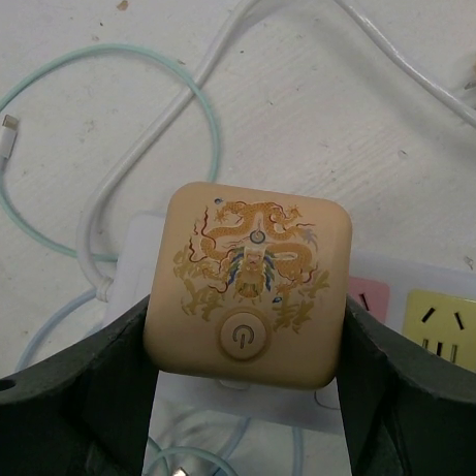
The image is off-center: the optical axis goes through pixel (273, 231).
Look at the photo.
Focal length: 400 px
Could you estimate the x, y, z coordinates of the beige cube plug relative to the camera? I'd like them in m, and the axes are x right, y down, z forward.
[-0.007, 0.018, 0.107]
